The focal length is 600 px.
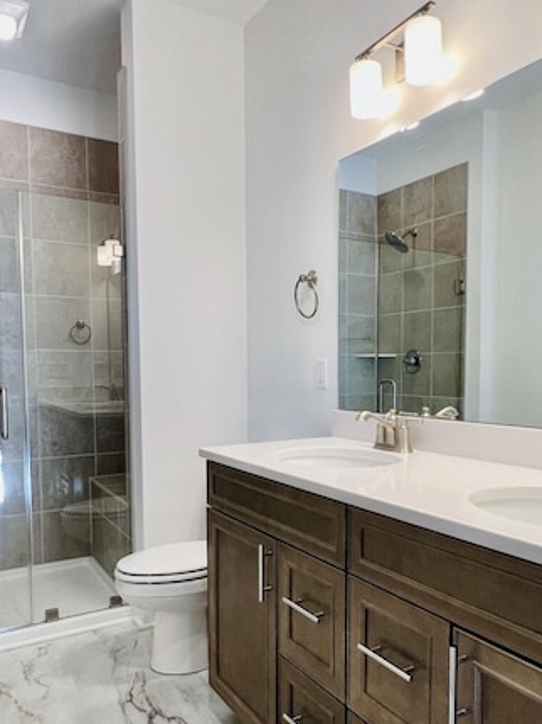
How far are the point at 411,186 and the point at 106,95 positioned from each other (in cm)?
223

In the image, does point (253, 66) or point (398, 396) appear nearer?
point (398, 396)

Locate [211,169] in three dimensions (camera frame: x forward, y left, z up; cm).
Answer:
(271, 25, 83)

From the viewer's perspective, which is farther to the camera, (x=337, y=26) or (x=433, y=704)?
(x=337, y=26)

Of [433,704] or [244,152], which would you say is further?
[244,152]

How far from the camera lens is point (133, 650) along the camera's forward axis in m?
2.35

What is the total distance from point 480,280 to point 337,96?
3.14 ft

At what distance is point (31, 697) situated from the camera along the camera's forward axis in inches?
79.5

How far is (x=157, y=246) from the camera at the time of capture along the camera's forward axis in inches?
101

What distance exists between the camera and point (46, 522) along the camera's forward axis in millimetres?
3188

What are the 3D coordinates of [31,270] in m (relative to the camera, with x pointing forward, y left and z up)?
(3.16, 1.21, 0.45)

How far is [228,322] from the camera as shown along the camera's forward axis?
272 centimetres

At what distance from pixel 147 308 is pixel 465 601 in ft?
6.23

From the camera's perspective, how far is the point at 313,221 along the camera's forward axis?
2319mm

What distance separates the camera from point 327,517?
1.31 metres

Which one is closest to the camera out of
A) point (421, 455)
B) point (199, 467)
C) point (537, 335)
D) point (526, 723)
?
point (526, 723)

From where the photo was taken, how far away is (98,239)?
311 centimetres

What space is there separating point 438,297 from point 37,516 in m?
2.43

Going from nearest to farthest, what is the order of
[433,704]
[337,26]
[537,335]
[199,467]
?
1. [433,704]
2. [537,335]
3. [337,26]
4. [199,467]

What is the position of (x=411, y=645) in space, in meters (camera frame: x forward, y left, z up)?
(1.05, -0.26, -0.52)

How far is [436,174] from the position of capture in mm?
1809

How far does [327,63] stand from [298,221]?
557 millimetres
